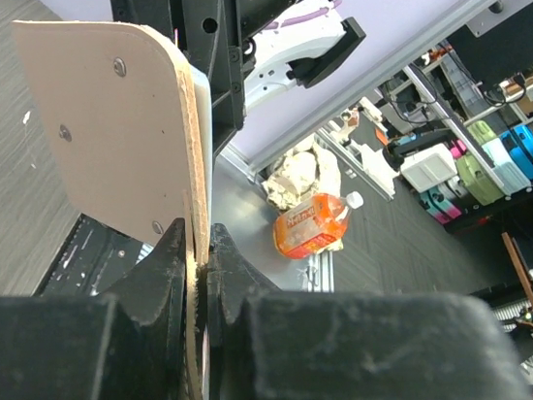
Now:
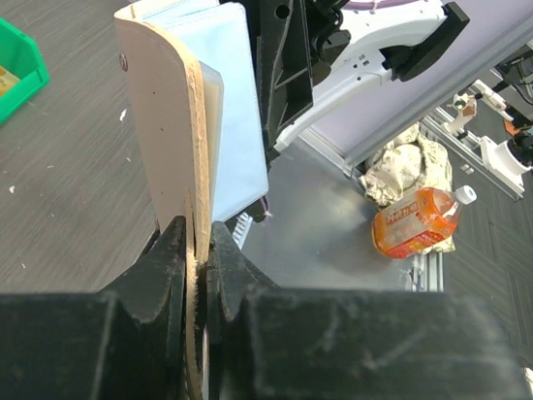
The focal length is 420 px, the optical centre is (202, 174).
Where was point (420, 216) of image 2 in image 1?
[316, 220]
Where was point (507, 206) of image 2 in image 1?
[378, 204]
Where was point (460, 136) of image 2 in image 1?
[345, 144]
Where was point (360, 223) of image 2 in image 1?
[263, 226]
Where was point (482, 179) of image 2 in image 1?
[361, 182]
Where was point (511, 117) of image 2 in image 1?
[385, 129]
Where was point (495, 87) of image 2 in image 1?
[376, 104]
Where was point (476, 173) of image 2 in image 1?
[357, 177]
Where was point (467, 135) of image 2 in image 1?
[351, 143]
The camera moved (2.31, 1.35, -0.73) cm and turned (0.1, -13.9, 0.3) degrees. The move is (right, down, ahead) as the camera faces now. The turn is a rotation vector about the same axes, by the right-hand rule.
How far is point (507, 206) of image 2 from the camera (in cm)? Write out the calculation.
In image 1: (378, 204)
Lens distortion: small
Without the rotation = (378, 204) rotated by (-0.1, 13.9, -0.3) degrees = (515, 208)
Shift in x = 515 − 507 = 8 px, too small to triangulate
Depth by eye ≈ 317.9 cm
